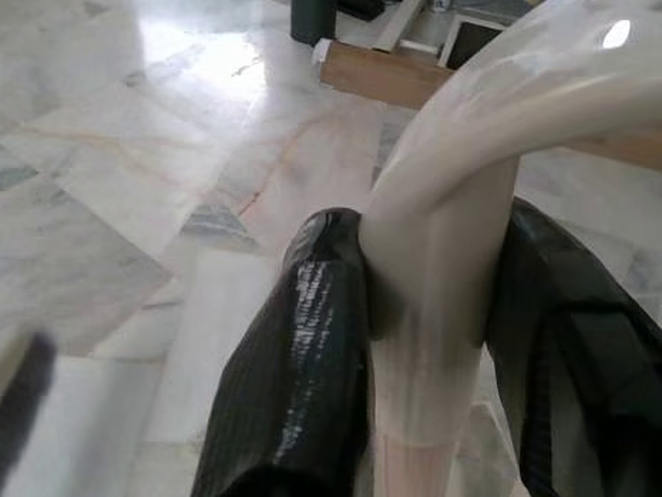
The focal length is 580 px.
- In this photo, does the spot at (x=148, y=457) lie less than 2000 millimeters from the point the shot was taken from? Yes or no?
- yes
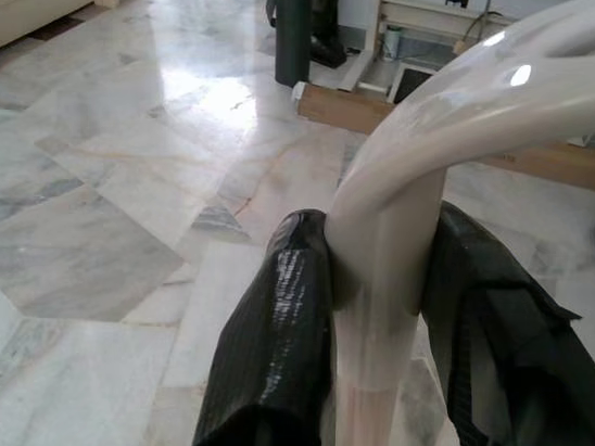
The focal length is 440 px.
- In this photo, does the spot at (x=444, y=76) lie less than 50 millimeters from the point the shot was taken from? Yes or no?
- no
